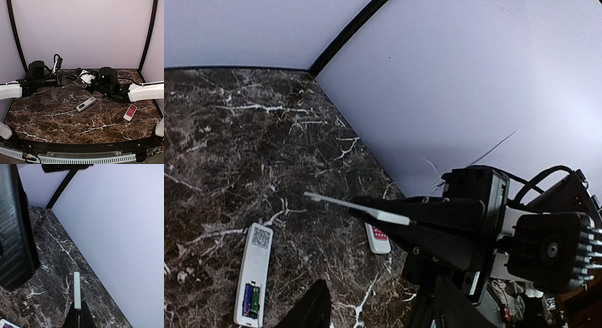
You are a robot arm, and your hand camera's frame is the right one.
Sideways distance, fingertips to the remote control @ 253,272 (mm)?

left 168

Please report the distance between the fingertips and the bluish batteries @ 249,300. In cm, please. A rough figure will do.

25

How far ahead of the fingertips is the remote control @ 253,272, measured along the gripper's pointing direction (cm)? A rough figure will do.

12

